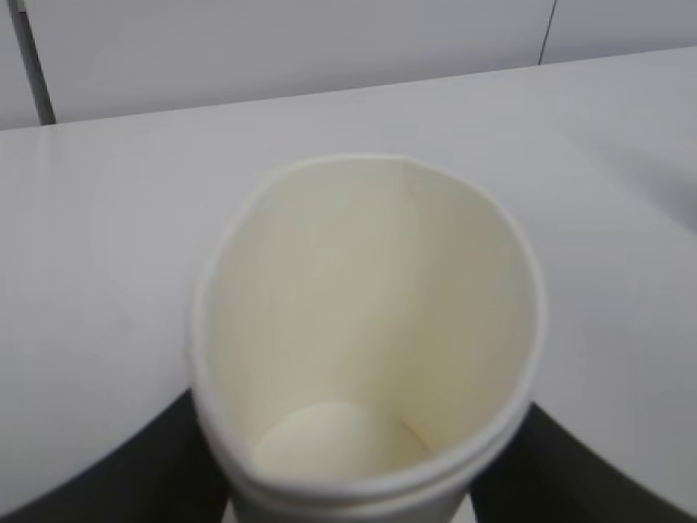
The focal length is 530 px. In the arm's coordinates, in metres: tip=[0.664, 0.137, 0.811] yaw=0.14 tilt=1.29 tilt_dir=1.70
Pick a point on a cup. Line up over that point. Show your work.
Cup: pixel (371, 316)
Going straight down, the gripper lands at: (349, 486)
Error right in the picture ≈ 0.004 m
Error up in the picture ≈ 0.026 m
Picture right, in the arm's axes = (cos(yaw), sin(yaw)) = (cos(0.14), sin(0.14)) = (0.990, 0.140)
Picture up, in the arm's axes = (-sin(yaw), cos(yaw)) = (-0.140, 0.990)
Move = error right · picture right + error up · picture up = 0.004 · (0.990, 0.140) + 0.026 · (-0.140, 0.990) = (0.000, 0.026) m
New position = tip + move = (0.664, 0.137) + (0.000, 0.026) = (0.664, 0.163) m
Distance to move = √(0.000² + 0.026²) = 0.026 m
Lined up to begin with (within 0.02 m)? 0.026 ≥ 0.02, so no
